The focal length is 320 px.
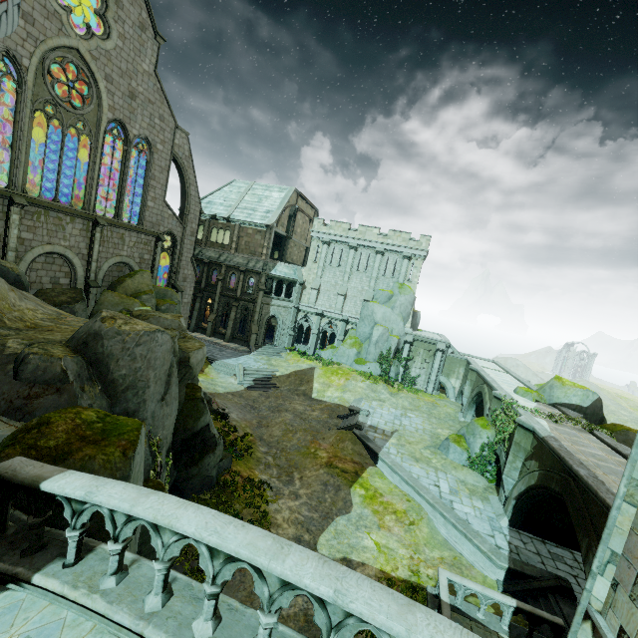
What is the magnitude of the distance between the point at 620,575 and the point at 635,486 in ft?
4.97

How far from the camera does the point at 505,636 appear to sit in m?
9.88

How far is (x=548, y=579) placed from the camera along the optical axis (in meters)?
12.4

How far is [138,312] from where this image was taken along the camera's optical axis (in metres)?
16.4

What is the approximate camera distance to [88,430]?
21.5 feet

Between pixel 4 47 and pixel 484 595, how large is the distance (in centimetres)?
3186

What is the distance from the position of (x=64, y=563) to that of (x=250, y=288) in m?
38.1

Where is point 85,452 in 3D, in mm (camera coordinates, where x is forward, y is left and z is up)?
(6043, 4428, -2521)

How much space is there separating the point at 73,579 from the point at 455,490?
1825 centimetres

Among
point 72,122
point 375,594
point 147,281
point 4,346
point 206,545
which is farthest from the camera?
point 147,281

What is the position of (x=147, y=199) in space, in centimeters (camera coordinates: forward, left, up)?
(2623, 1414, 980)

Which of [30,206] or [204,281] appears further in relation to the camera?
[204,281]

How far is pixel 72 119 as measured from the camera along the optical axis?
65.7 ft

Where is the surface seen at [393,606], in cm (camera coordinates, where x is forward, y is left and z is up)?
(296, -69, -266)

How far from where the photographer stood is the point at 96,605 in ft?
11.8

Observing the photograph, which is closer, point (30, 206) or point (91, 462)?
point (91, 462)

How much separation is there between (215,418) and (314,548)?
9636 mm

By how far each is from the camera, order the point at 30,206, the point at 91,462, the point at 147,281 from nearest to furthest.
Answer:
the point at 91,462, the point at 30,206, the point at 147,281

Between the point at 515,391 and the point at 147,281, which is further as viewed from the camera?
the point at 147,281

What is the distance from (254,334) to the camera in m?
37.3

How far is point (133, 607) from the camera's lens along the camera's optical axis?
362 centimetres

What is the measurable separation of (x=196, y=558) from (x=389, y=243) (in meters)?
32.7

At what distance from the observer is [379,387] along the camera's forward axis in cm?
3203
